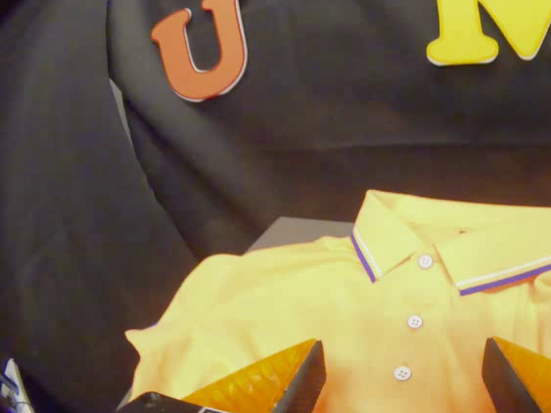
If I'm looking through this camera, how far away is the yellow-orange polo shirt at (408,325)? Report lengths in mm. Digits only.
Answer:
156
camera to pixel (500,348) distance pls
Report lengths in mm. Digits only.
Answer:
96
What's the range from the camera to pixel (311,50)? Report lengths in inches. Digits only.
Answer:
21.0
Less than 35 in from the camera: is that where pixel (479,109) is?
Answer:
Yes.
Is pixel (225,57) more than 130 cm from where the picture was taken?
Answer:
No.
